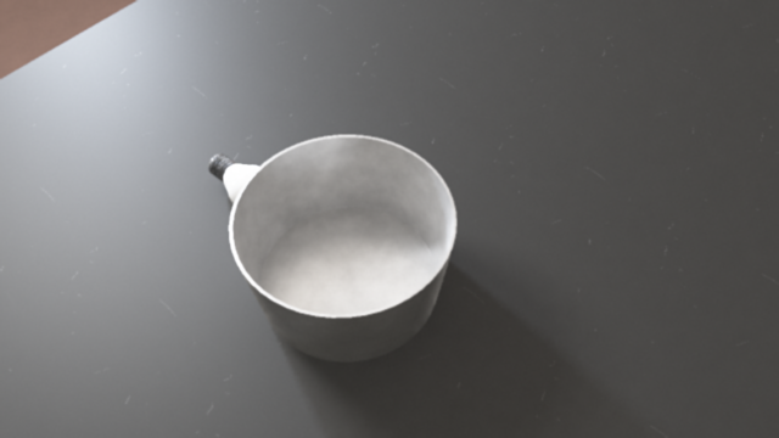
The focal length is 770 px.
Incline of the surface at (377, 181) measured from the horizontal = 83°
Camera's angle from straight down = 37°
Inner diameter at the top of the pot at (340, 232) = 0.201m
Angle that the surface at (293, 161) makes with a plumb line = 6°
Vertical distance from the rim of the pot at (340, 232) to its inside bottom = 0.100m
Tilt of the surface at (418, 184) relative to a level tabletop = 84°
